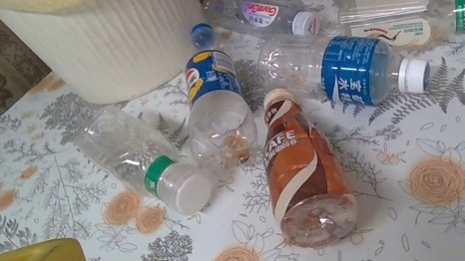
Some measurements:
### Suppose a camera move to centre the blue-labelled bottle seen at column 345, row 69 is too small. Which side of centre will the blue-labelled bottle seen at column 345, row 69 still be on, left or right?
right

### Moving your eyes upward from the bottom of the picture, which do you hit first: the brown bottle seen at column 314, row 206 or the blue-labelled bottle seen at column 345, row 69?
the brown bottle

### If objects in the photo were listed from top to bottom, which of the brown bottle seen at column 314, row 206 or the blue-labelled bottle seen at column 345, row 69 would come earlier?
the blue-labelled bottle

